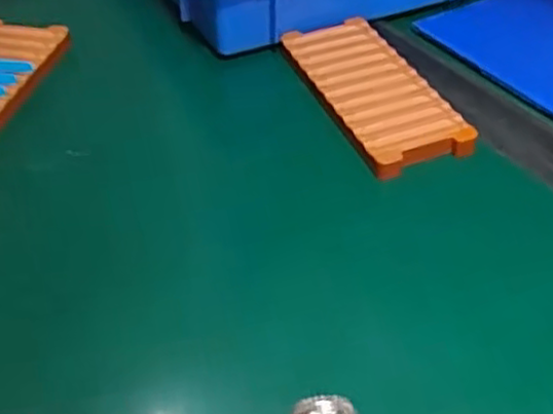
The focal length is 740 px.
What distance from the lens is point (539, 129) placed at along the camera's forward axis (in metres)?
0.507

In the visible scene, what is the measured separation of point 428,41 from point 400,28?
0.042m

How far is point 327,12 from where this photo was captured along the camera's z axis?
61.0 cm

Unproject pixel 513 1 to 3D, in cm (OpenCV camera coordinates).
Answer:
(21.8, -19.0, 65.6)

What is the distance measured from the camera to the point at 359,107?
514 mm

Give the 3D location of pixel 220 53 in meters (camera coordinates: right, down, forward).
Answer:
(-0.044, -0.125, 0.597)

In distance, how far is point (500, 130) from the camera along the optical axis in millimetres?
500

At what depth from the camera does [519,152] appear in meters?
0.484

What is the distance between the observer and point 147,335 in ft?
1.886

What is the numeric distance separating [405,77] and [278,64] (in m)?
0.108

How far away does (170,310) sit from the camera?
563mm

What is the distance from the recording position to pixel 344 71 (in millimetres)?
547

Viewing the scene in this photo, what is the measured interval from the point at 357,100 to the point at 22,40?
0.273 metres

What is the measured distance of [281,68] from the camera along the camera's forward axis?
58.1 centimetres

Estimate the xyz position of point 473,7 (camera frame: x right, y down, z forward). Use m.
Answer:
(0.179, -0.181, 0.650)
